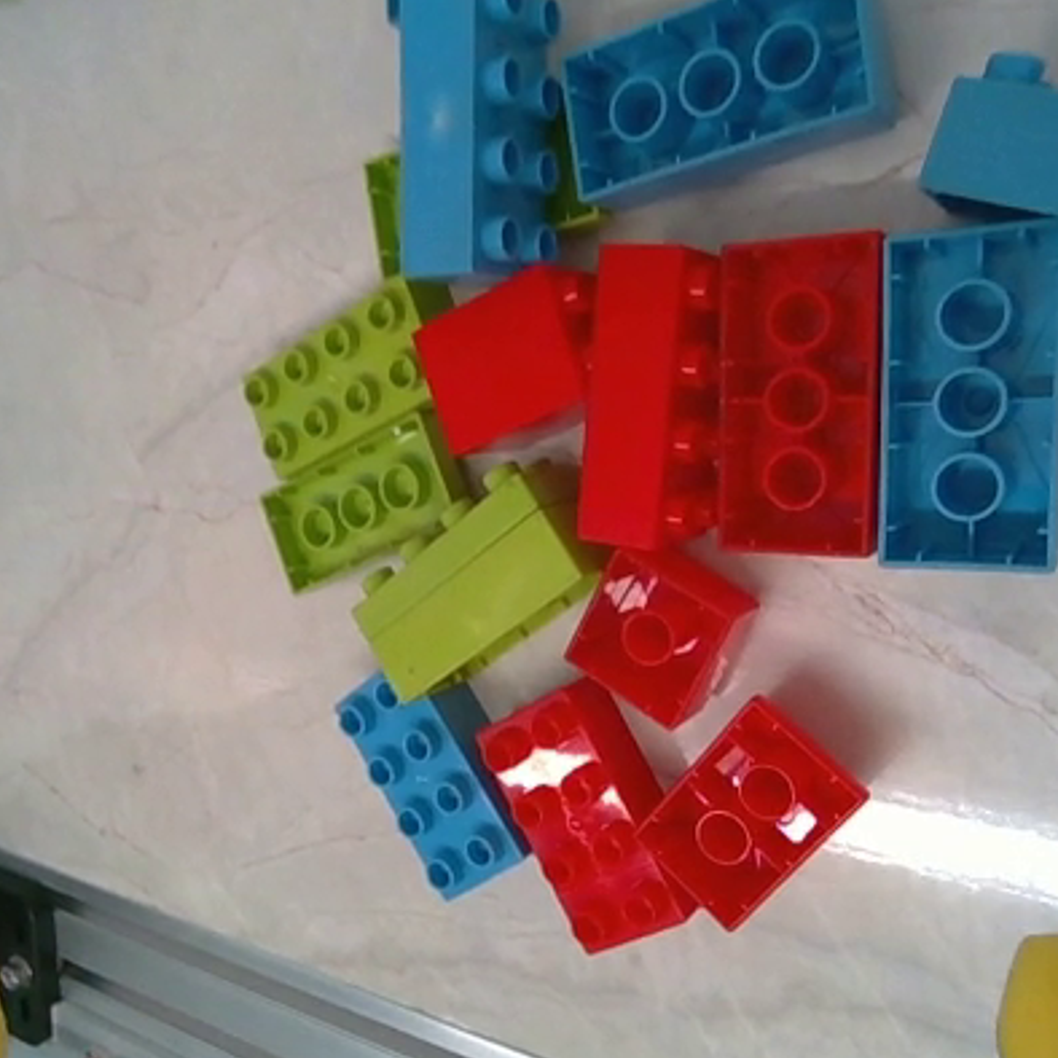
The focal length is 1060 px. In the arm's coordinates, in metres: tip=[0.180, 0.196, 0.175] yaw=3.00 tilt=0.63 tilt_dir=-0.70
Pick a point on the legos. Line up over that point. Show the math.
Legos: at (627, 460)
Spot straight below the gripper: (889, 656)
Offset right in the picture ≈ -0.049 m
Offset up in the picture ≈ 0.045 m
Picture right, in the arm's axes = (cos(yaw), sin(yaw)) = (cos(3.00), sin(3.00)) = (-0.990, 0.141)
Picture up, in the arm's axes = (-sin(yaw), cos(yaw)) = (-0.141, -0.990)
Move = offset right · picture right + offset up · picture up = -0.049 · (-0.990, 0.141) + 0.045 · (-0.141, -0.990) = (0.042, -0.051) m
Goal = tip + move = (0.180, 0.196) + (0.042, -0.051) = (0.222, 0.145) m
Length of the move = √(0.042² + (-0.051)²) = 0.066 m
Already lined up (within 0.02 m)? 0.066 ≥ 0.02, so no
